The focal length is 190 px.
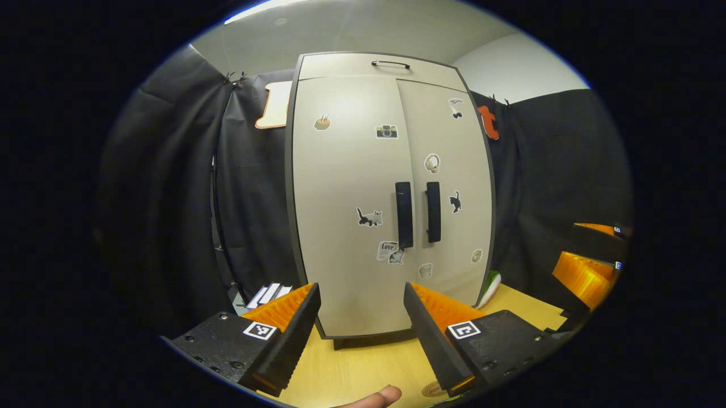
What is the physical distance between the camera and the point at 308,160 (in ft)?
1.172

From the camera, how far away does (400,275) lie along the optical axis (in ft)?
1.317

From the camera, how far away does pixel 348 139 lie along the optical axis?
1.193 feet

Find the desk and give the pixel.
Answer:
[368,362]

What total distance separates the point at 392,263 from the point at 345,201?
0.192 metres

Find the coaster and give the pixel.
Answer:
(434, 390)

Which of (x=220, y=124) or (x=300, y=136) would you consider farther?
(x=220, y=124)

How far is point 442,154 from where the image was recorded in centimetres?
38.9

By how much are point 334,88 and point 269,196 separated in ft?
1.785

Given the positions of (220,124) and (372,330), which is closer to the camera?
(372,330)

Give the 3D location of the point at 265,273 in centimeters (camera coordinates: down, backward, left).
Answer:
(35.6, -70.8, 45.2)

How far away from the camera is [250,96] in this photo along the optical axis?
1.948 feet

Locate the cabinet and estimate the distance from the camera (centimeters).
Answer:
[391, 192], 38.2 centimeters

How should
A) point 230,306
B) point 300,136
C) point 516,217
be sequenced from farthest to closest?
point 516,217 > point 230,306 > point 300,136

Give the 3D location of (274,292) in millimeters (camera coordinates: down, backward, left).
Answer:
(321, -490, 289)

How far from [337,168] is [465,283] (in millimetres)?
505

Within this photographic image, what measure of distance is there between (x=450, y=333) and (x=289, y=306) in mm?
102

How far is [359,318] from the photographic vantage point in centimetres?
40.2

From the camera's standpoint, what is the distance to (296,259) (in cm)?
36.9

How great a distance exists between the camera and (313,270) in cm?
37.7
